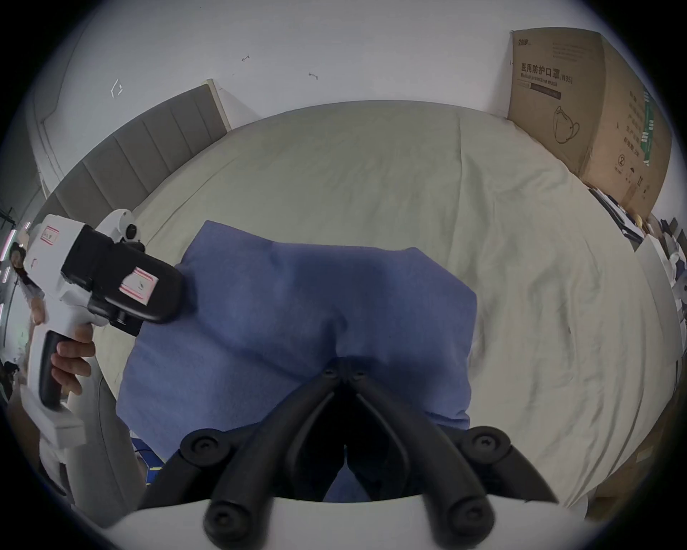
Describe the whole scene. A wide fisheye view shows a bed with a pale green sheet and a grey padded headboard against a white wall. A blue fabric item, perhaps a pillow or folded cloth, lies in front of black gripper jaws, and a hand holds a white and black handheld device on the left. A cardboard box stands at the upper right, with assorted clutter beside the bed.
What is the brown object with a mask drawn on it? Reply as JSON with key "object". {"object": "cardboard box"}
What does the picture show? A black gripper reaches over a blue fabric item on a bed with a pale green sheet, while a hand on the left holds a white and black device.
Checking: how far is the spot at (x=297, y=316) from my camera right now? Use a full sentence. The z-distance from the camera to the spot at (x=297, y=316) is 13.6 centimetres.
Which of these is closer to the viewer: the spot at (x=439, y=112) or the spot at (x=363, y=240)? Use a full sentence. Of the two, the spot at (x=439, y=112) and the spot at (x=363, y=240), the one nearest the camera is the spot at (x=363, y=240).
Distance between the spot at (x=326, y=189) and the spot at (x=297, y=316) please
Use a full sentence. The direct distance between the spot at (x=326, y=189) and the spot at (x=297, y=316) works out to 17.1 centimetres.
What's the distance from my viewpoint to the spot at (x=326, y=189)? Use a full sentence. The estimated depth of the spot at (x=326, y=189) from the camera is 24.0 centimetres.
